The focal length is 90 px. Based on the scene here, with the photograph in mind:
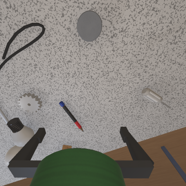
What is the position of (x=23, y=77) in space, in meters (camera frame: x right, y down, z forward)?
(-0.149, -0.031, 0.183)

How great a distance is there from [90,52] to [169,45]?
13.6 cm

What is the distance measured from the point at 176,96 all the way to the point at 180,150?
218.1 cm

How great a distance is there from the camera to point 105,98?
0.218m

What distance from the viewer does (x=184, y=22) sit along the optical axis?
0.161 metres

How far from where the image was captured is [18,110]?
219mm

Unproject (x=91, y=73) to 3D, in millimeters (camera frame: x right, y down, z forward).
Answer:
(-6, -39, 188)

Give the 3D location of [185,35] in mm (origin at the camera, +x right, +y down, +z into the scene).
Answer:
(152, -96, 170)

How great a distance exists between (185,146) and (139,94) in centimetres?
219.0

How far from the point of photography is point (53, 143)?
0.929ft

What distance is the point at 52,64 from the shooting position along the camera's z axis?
0.174 m

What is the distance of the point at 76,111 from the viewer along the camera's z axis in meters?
0.230

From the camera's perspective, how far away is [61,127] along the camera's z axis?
0.831 feet

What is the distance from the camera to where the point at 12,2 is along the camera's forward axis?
0.130 metres

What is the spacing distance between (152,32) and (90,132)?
0.259 m

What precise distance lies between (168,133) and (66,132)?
1.794 m

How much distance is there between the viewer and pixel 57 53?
0.167 meters
